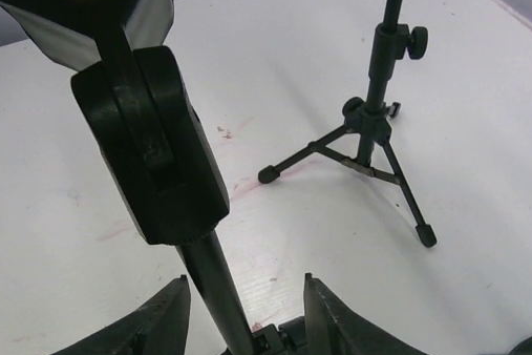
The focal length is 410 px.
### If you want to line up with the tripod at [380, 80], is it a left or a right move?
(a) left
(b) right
b

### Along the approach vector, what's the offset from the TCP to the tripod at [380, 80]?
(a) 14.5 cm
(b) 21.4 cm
b

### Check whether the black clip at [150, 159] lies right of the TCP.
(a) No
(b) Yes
a

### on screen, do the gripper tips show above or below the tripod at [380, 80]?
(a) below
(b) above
a

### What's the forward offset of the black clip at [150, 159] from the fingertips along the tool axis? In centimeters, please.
0.7 cm

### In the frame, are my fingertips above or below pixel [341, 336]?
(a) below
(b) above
b

